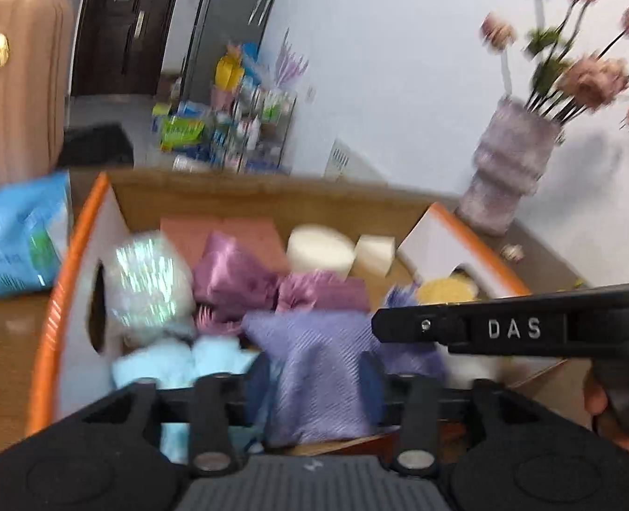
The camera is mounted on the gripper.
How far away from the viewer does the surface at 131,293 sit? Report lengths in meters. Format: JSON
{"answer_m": 0.171}
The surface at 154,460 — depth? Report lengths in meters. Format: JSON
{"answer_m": 0.053}
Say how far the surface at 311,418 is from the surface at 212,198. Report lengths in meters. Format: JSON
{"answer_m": 0.198}
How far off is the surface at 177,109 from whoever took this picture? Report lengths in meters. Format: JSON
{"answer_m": 2.518}
